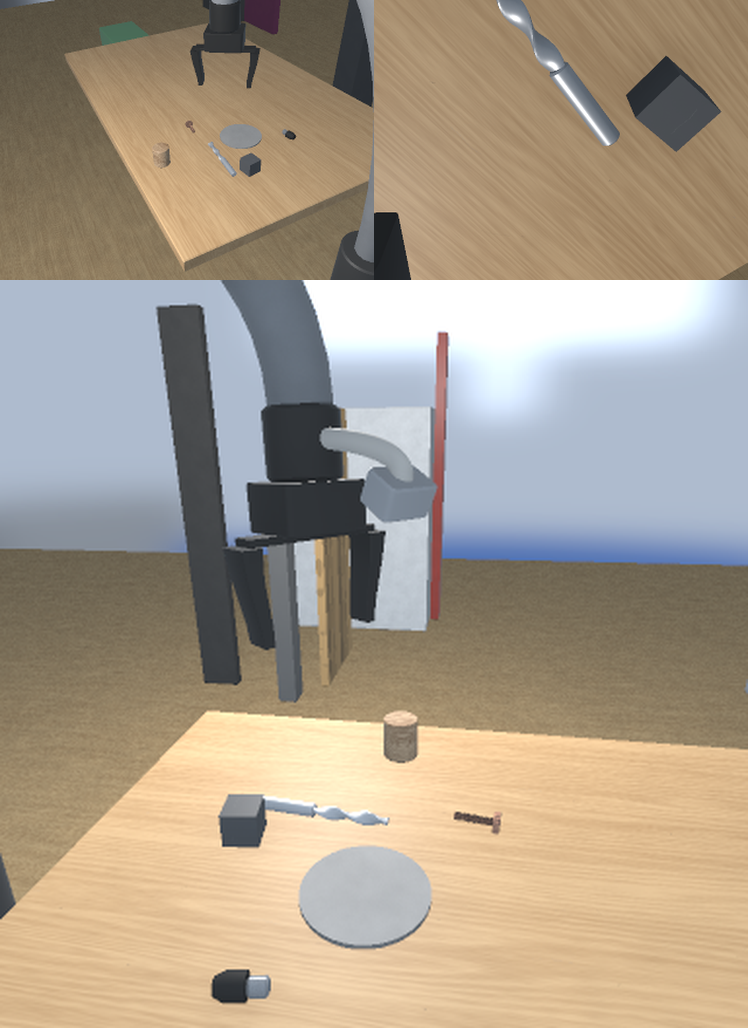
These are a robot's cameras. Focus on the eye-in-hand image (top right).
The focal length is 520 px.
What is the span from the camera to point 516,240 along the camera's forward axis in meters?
0.351

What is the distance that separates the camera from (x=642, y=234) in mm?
353

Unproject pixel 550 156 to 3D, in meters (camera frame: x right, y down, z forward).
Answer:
(-0.007, 0.011, 0.323)

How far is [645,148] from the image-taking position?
0.323 meters

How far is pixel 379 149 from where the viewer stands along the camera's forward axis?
1.034 feet

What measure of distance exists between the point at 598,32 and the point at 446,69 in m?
0.089

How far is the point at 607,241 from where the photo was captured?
354 mm

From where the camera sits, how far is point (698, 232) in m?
0.354

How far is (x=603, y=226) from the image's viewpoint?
34.9 cm

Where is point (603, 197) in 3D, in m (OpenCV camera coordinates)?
(0.027, 0.038, 0.338)

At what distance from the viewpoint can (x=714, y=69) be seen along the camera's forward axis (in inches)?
11.88

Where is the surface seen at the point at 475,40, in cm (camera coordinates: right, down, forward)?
(-4.8, -5.6, 28.7)

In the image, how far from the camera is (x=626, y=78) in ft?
0.990
